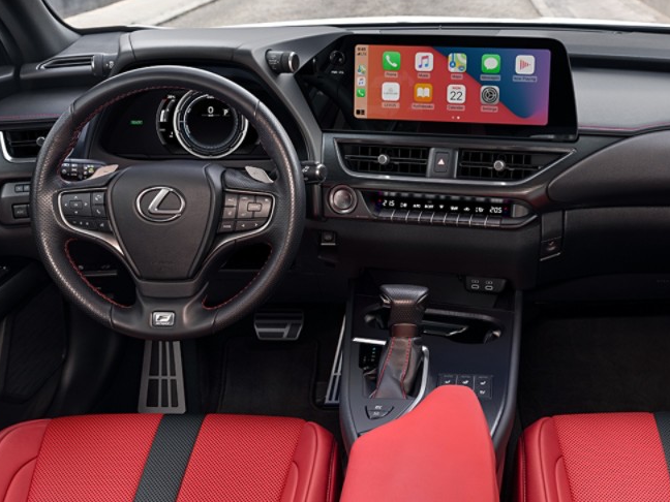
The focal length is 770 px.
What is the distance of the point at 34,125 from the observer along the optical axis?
8.43 feet

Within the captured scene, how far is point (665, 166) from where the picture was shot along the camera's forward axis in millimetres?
2148

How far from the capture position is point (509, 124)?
7.11 ft

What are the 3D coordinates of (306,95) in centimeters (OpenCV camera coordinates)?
(-8, -45, 225)

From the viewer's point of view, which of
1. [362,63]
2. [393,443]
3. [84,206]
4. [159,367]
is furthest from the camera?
[159,367]

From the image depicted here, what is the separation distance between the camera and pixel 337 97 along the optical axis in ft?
7.57

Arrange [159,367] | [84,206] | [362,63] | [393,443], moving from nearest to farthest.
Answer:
[393,443] → [84,206] → [362,63] → [159,367]

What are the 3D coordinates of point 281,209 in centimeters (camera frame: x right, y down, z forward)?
(-12, -10, 184)

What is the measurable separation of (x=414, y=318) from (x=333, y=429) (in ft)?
2.28

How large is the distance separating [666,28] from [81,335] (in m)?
2.29

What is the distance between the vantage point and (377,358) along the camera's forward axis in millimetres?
2322

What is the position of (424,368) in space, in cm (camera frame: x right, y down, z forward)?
(26, 34, 224)

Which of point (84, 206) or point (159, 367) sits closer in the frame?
point (84, 206)

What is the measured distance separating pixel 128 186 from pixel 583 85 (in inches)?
52.6

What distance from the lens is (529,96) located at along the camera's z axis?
6.96 feet

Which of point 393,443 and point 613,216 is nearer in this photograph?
point 393,443

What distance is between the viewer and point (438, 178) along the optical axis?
2.21m

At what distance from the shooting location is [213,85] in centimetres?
180

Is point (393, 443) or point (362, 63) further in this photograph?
point (362, 63)

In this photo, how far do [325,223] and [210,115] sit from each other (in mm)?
466

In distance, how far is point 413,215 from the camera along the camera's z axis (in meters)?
2.24

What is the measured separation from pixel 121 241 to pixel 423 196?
84cm

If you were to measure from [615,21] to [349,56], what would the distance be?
1.01 m
